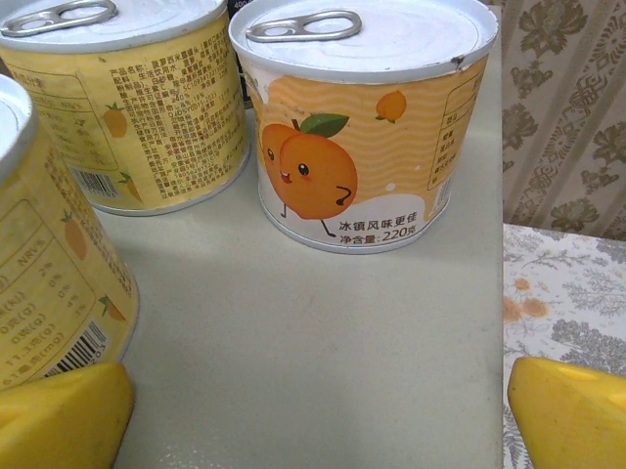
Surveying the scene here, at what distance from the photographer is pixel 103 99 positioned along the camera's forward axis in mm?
110

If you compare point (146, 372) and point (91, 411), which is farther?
point (146, 372)

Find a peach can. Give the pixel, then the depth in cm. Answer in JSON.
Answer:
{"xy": [362, 127], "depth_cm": 9.4}

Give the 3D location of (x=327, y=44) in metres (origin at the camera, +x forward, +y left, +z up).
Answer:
(0.101, -0.003, 0.050)

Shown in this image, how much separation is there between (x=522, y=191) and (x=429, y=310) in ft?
1.860

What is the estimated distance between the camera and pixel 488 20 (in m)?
0.103

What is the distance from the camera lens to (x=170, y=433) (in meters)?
0.091

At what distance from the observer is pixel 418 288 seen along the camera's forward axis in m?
0.118

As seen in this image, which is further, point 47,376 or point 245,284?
point 245,284

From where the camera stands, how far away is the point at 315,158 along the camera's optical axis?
0.339 feet

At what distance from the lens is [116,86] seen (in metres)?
0.108

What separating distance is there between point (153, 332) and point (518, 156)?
22.80 inches

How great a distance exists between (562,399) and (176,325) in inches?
3.80

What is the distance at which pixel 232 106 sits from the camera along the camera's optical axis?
5.57 inches

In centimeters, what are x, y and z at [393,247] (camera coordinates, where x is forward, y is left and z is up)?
(12.8, -2.6, -0.5)

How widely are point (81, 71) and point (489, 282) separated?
13.3 centimetres

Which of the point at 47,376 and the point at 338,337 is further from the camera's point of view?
the point at 338,337

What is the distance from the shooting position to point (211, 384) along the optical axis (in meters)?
0.099
